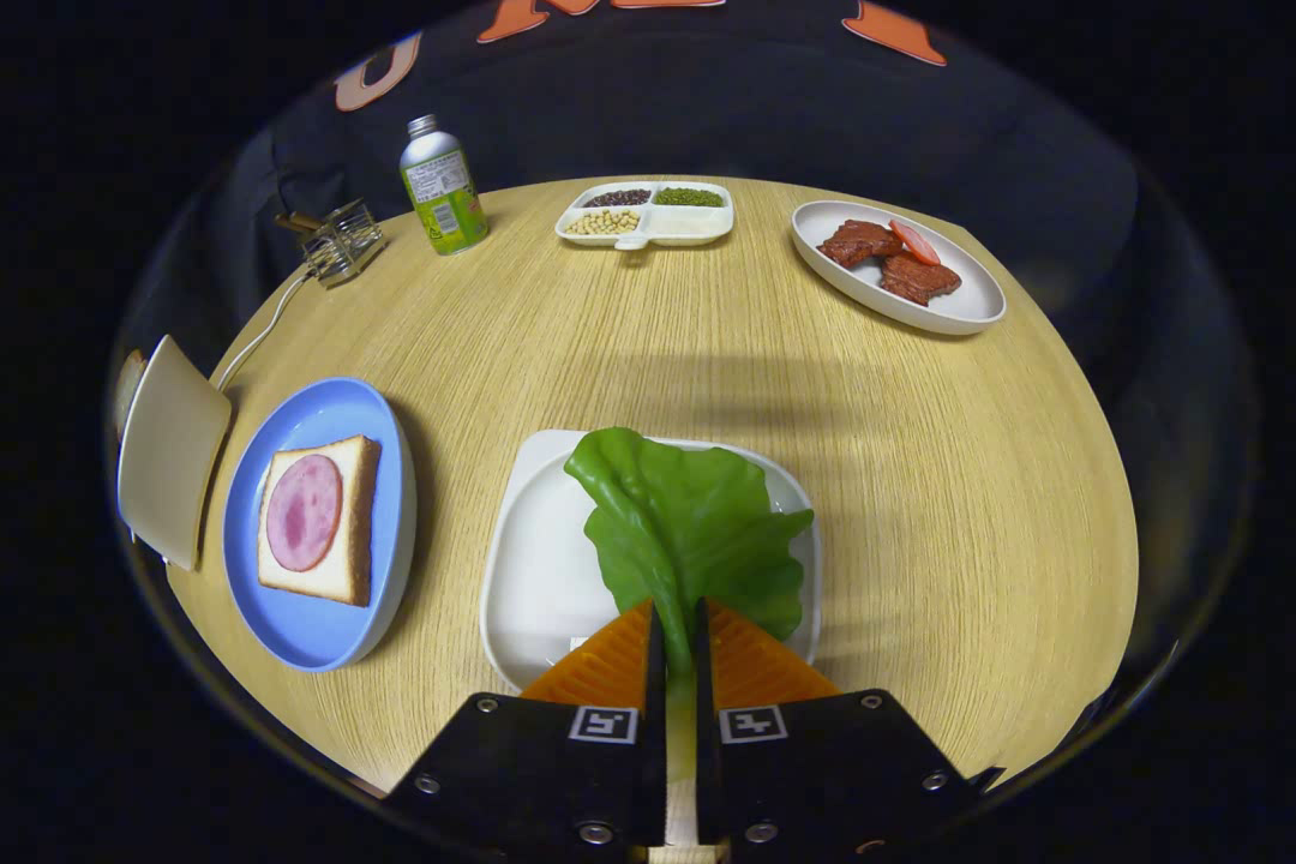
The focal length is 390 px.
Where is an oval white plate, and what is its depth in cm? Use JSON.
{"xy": [959, 306], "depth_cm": 24.8}
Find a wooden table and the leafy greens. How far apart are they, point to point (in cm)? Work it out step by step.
Wooden table: pixel (743, 348), depth ≈ 23.1 cm
Leafy greens: pixel (689, 528), depth ≈ 14.9 cm
Difference across the image ≈ 11.1 cm
Depth difference = 23.1 − 14.9 = 8.2 cm
Total distance = √(difference across the image² + depth difference²) = √(11.1² + 8.2²) = 13.8 cm
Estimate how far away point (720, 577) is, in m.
0.142
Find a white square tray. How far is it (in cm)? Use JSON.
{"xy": [533, 563], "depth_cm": 16.2}
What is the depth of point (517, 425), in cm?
20.5
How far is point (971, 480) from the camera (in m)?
0.182
